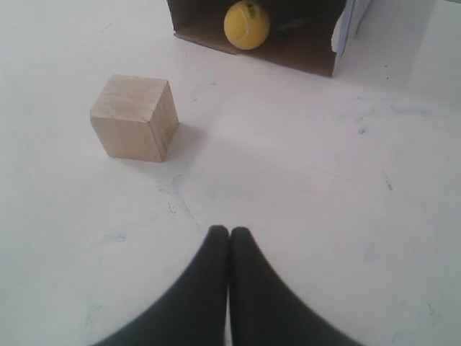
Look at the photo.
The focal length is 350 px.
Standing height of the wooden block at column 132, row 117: 66 mm
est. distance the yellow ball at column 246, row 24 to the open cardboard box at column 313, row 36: 107 mm
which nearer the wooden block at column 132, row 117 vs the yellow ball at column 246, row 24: the wooden block
